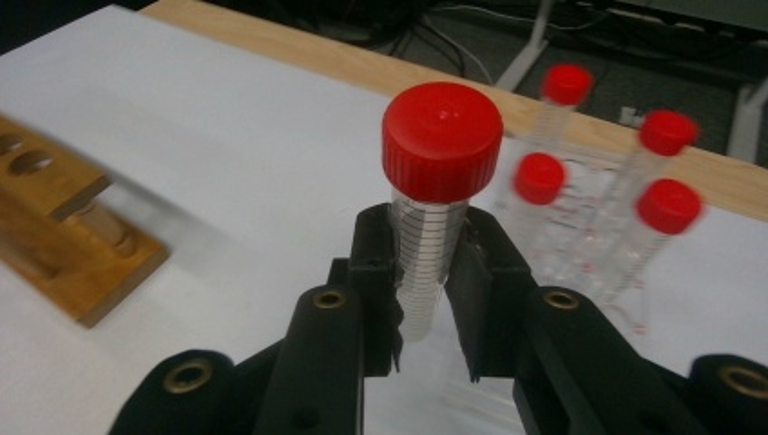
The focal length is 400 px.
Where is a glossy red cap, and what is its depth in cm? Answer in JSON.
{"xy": [540, 176], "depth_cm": 15.7}
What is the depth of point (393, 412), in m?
0.221
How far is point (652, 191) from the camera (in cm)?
15.1
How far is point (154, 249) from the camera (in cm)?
27.4
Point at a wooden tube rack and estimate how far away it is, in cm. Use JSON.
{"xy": [84, 256], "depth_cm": 27.1}
